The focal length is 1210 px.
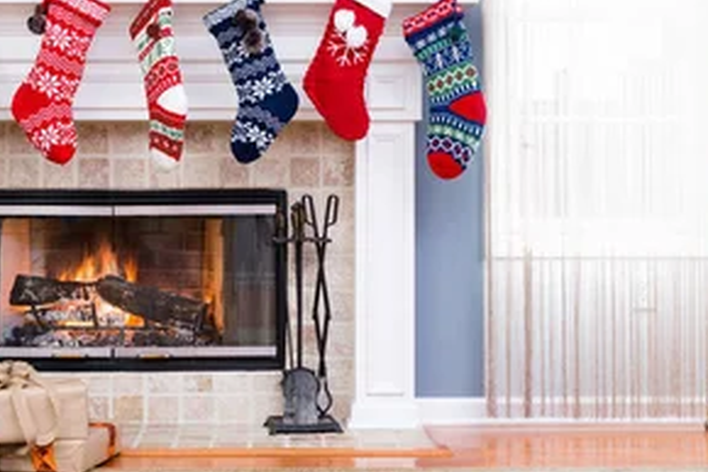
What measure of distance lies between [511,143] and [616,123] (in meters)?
0.35

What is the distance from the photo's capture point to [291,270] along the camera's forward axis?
3.94 metres

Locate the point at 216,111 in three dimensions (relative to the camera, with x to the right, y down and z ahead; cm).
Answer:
(-43, -39, 377)

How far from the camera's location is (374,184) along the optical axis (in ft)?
12.5

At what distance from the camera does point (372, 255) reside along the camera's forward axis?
12.5 feet

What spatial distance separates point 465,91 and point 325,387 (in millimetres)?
1017

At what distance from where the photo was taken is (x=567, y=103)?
395 centimetres

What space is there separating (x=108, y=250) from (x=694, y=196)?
1.92 m

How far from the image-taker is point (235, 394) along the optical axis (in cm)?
393

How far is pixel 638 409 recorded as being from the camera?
3999 millimetres

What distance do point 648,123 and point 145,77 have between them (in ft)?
5.36

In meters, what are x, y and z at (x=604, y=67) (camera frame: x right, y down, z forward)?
(0.81, -0.55, 3.98)

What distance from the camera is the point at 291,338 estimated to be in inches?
155

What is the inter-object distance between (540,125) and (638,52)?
0.41 metres

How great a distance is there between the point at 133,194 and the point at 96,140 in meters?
0.21

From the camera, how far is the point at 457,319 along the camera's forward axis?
156 inches

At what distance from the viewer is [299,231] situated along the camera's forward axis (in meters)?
3.74

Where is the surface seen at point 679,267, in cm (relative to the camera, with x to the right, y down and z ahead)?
(105, 10, 400)
